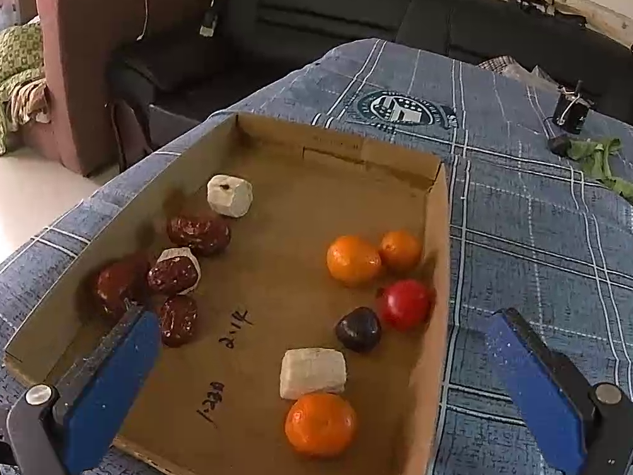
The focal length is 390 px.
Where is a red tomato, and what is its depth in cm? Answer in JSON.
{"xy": [404, 302], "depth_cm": 21.5}
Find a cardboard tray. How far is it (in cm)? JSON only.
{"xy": [267, 296], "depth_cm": 23.1}
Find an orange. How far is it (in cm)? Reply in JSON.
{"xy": [319, 428], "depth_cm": 14.6}
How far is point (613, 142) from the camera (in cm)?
49.5
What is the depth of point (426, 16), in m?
1.267
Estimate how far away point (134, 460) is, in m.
0.133
